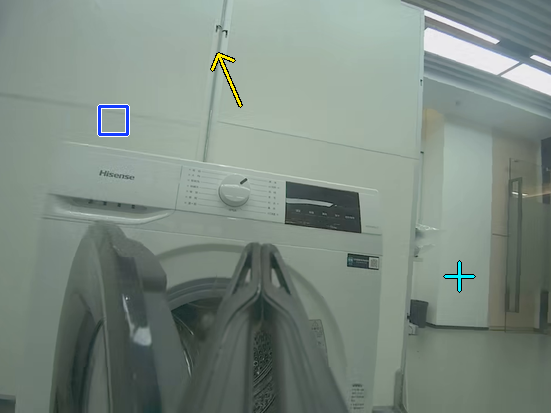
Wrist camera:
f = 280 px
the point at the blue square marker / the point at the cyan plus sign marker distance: 4058 mm
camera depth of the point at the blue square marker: 854 mm
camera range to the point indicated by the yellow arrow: 961 mm
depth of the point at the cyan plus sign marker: 3616 mm
